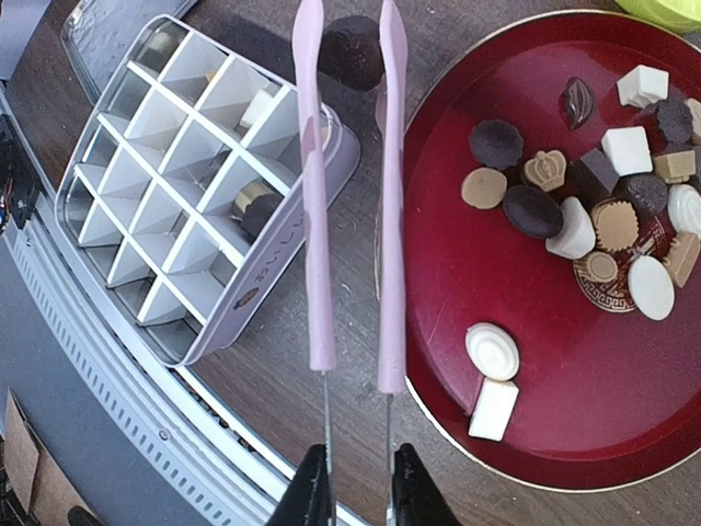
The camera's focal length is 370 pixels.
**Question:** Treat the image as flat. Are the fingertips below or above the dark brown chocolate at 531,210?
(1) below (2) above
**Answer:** (1) below

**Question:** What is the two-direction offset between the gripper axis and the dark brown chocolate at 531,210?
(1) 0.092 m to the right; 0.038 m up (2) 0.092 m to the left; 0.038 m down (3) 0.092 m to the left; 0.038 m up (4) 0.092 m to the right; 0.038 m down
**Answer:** (1) 0.092 m to the right; 0.038 m up

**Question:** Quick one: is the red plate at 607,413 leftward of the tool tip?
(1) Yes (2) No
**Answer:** (2) No

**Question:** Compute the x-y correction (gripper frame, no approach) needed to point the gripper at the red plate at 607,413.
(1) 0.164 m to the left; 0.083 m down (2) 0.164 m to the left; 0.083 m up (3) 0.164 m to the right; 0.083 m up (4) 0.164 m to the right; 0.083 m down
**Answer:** (4) 0.164 m to the right; 0.083 m down

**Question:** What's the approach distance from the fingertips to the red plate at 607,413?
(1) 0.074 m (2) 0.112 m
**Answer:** (1) 0.074 m

